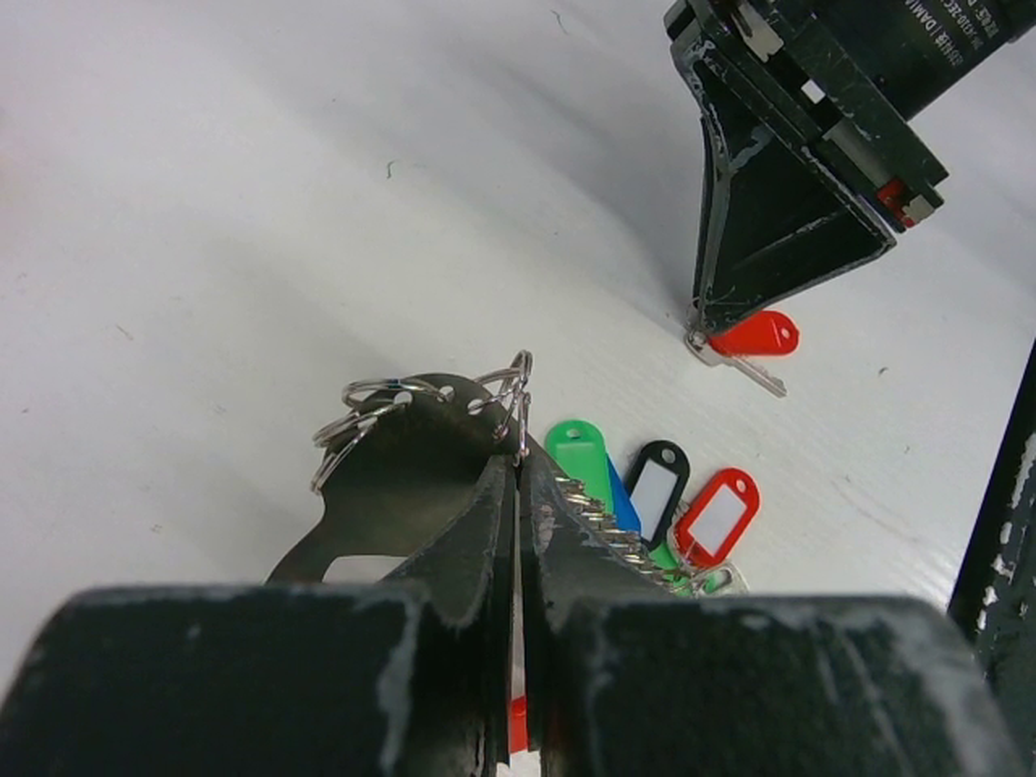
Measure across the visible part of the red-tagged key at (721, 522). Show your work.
True size ≈ 2.2 cm
Edges: (695, 500), (738, 537)
Size in pixels = √((738 − 695)² + (537 − 500)²) = 57 px
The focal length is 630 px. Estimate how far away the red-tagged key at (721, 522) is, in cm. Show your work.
Distance = focal length × true size / size in pixels = 630 × 2.2 / 57 = 24.3 cm
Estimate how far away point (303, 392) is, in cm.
22.9
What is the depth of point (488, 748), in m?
0.068
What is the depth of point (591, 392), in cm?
25.9
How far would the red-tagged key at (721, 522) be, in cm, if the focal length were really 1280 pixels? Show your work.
Distance = focal length × true size / size in pixels = 1280 × 2.2 / 57 = 49.4 cm
